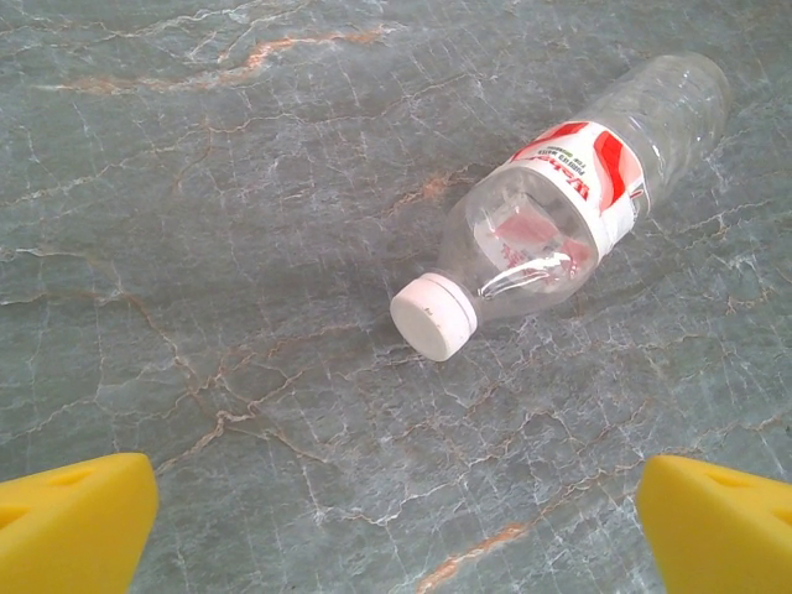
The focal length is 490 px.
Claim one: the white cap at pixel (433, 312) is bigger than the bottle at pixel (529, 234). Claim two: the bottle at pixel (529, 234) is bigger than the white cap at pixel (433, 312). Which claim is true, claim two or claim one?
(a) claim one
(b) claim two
(b) claim two
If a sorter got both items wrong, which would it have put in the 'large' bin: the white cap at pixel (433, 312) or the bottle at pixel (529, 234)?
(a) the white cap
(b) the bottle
(a) the white cap
